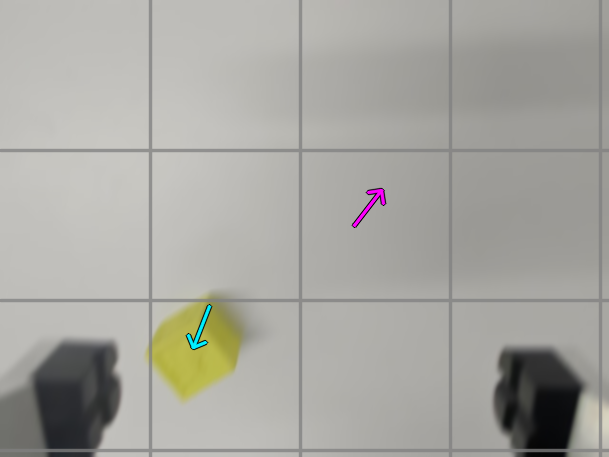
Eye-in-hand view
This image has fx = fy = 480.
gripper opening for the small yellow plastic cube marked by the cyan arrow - 3.1 in.
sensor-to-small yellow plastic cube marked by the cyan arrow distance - 15.7 in.
